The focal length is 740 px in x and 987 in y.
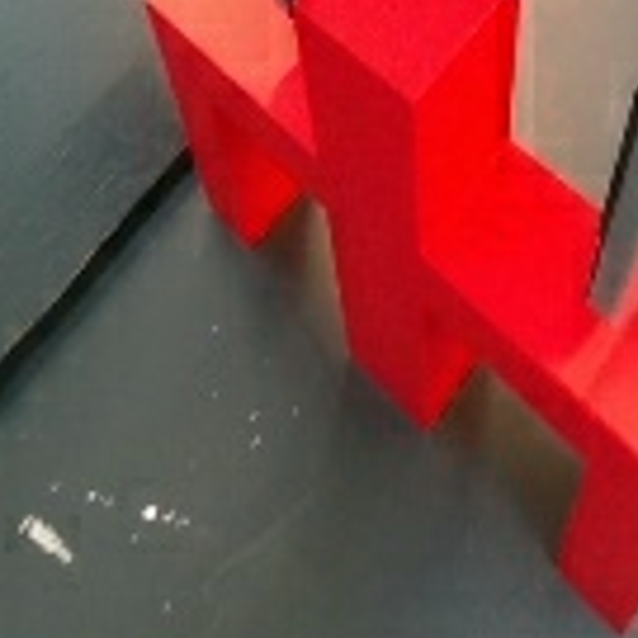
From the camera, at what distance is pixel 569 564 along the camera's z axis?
0.177 metres

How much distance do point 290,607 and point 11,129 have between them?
13.0cm

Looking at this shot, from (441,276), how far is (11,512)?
13.4cm

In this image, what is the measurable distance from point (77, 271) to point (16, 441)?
0.131 ft

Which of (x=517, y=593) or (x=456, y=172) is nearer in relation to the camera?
(x=456, y=172)

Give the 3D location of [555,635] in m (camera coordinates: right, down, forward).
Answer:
(0.058, 0.058, 0.179)

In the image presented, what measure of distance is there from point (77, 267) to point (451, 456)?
4.68 inches

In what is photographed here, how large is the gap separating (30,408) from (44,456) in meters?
0.013

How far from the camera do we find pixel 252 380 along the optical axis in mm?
219

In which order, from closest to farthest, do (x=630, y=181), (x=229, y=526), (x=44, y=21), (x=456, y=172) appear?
1. (x=630, y=181)
2. (x=456, y=172)
3. (x=229, y=526)
4. (x=44, y=21)

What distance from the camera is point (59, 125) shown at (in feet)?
0.750

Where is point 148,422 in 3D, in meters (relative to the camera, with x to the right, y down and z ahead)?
(-0.047, 0.022, 0.218)

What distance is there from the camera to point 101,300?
237 millimetres

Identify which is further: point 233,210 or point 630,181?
point 233,210

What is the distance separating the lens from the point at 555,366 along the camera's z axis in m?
0.134

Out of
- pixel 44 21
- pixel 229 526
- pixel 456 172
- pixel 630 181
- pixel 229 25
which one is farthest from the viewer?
pixel 44 21

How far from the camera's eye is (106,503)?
211 mm

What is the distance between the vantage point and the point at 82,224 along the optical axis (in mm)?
232

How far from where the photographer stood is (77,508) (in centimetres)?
21.1

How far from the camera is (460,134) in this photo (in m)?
0.138

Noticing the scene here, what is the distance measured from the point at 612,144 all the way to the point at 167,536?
16.4 centimetres

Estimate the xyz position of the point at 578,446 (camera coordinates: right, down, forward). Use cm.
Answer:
(5.1, 1.9, 14.1)

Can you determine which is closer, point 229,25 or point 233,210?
point 229,25
